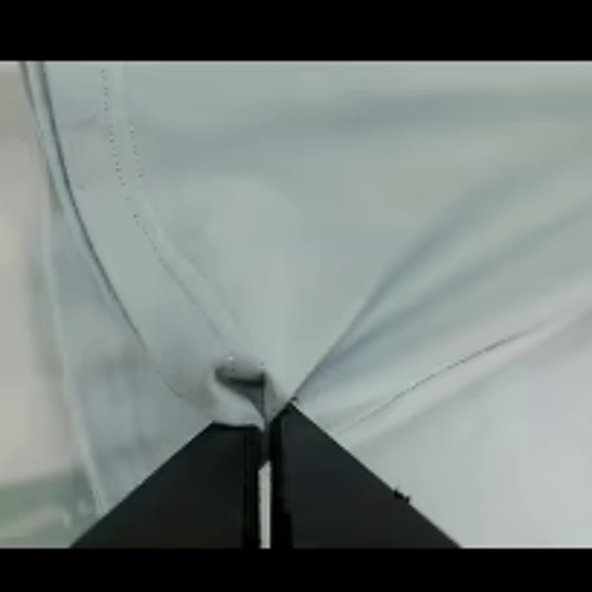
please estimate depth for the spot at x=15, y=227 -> 21.2 centimeters
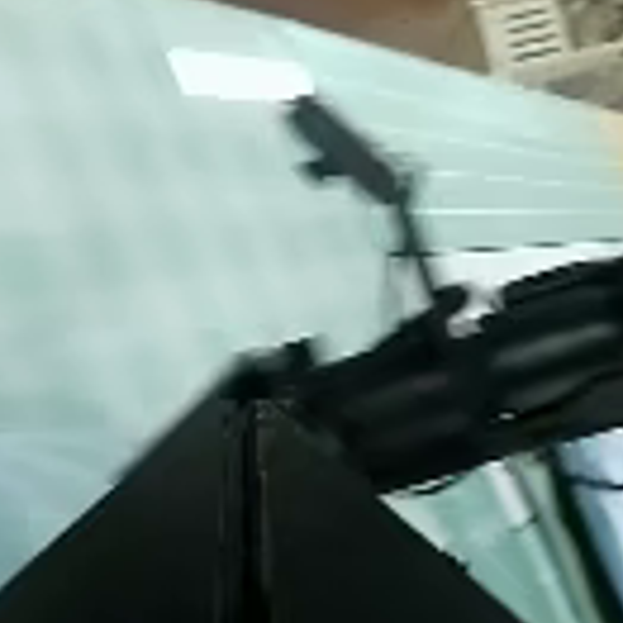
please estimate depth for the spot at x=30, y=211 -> 66.0 centimeters
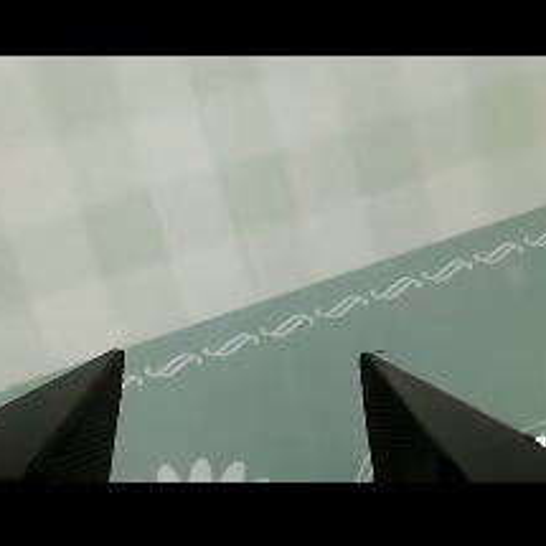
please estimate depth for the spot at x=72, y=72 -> 31.6 centimeters
